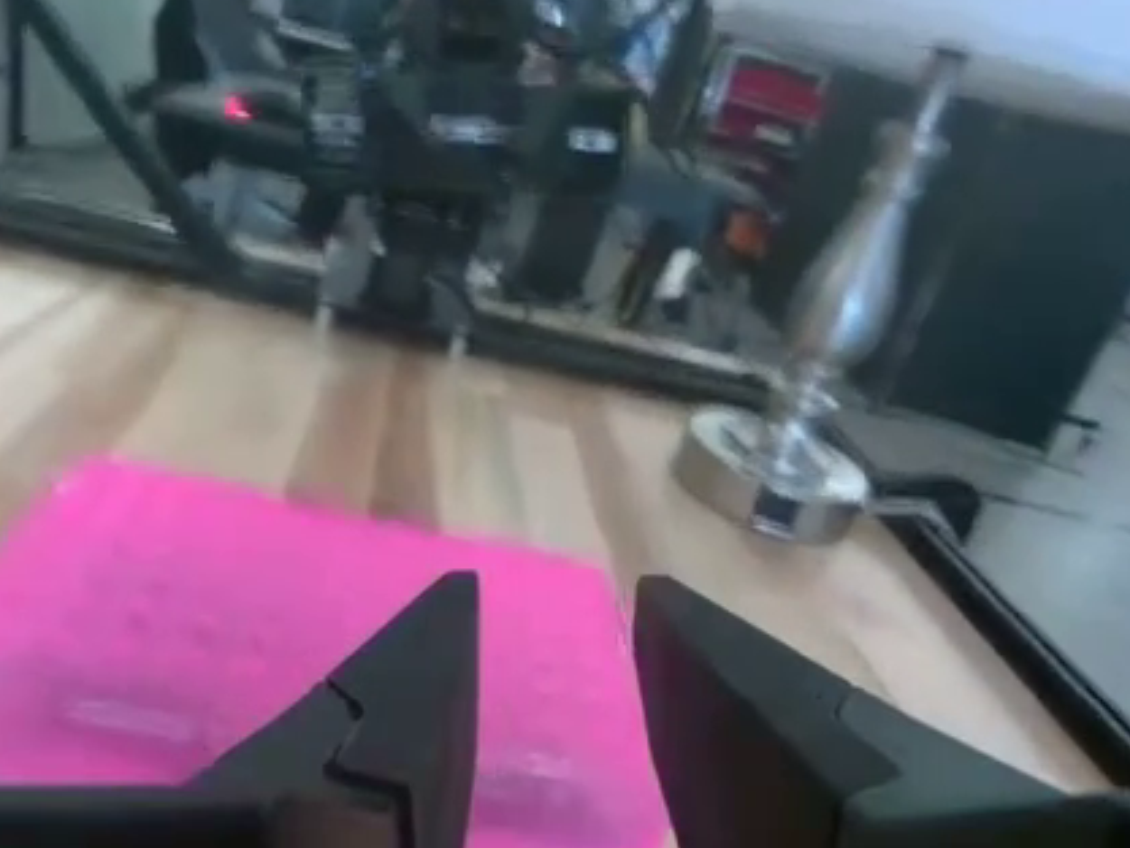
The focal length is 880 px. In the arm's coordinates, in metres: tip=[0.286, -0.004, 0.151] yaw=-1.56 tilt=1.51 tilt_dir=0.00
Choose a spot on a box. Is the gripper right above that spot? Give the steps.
Box: at (207, 638)
Going straight down, the gripper lands: below the image
Gap right in the image ≈ -0.058 m
Gap up in the image ≈ 0.115 m
Image right, in the arm's axes = (cos(yaw), sin(yaw)) = (cos(-1.56), sin(-1.56)) = (0.011, -1.000)
Image up, in the arm's axes = (-sin(yaw), cos(yaw)) = (1.000, 0.011)
Move = gap right · image right + gap up · image up = -0.058 · (0.011, -1.000) + 0.115 · (1.000, 0.011) = (0.114, 0.059) m
New position = tip + move = (0.286, -0.004) + (0.114, 0.059) = (0.400, 0.055) m
Distance to move = √(0.114² + 0.059²) = 0.128 m
Lined up (within 0.02 m)? 0.128 ≥ 0.02, so no
